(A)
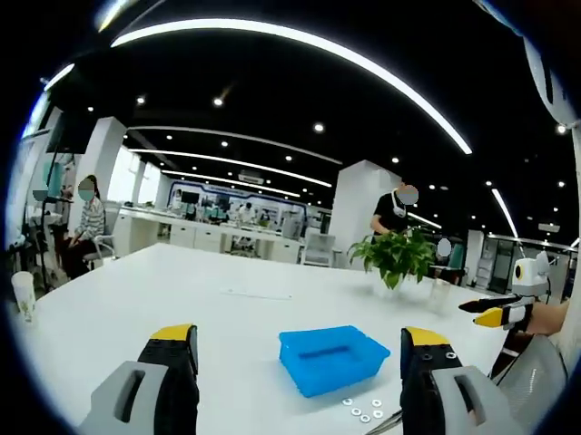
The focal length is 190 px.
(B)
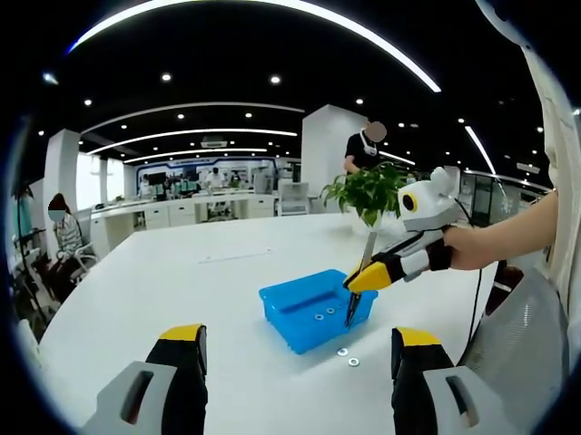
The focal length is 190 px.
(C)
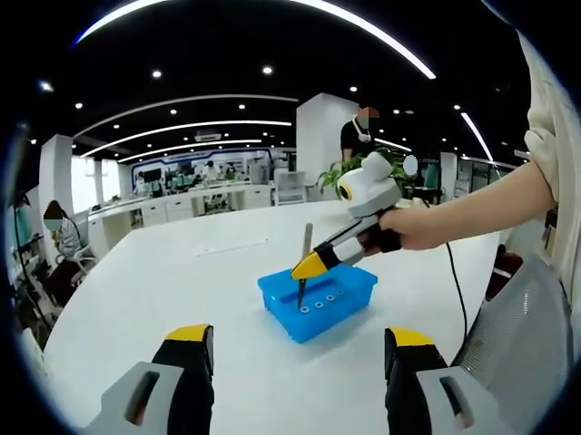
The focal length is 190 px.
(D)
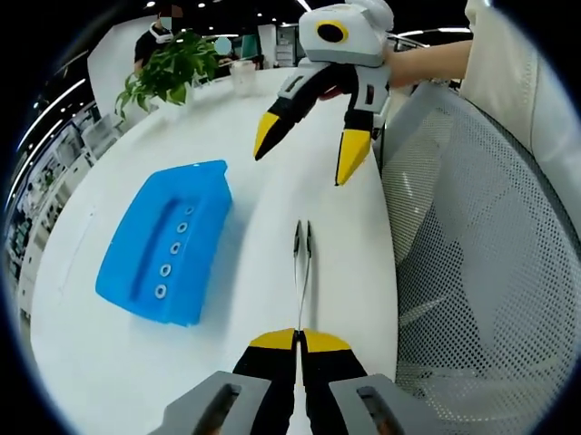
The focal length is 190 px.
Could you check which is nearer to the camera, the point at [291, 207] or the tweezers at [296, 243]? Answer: the tweezers at [296, 243]
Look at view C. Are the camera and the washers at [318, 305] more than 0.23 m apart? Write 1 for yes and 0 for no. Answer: 1
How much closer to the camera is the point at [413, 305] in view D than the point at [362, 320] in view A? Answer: 0.35 m
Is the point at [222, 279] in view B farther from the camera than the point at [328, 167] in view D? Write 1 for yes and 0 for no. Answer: 1
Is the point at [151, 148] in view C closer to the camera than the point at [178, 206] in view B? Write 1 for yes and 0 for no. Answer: 0
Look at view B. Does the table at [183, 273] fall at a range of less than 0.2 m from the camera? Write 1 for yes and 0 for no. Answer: 0
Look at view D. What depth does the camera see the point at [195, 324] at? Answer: 0.13 m
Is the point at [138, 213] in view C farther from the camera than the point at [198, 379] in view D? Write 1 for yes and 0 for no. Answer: 1
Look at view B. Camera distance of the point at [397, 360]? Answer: 0.07 m
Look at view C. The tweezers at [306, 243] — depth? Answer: 0.26 m
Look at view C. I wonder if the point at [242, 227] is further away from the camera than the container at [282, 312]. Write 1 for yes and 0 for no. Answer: 1
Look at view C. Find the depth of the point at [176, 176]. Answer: 4.30 m
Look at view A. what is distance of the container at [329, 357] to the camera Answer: 0.31 m
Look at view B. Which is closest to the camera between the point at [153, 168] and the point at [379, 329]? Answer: the point at [379, 329]
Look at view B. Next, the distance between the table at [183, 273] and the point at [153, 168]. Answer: 6.16 m
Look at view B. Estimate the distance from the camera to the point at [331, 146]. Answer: 2.93 m
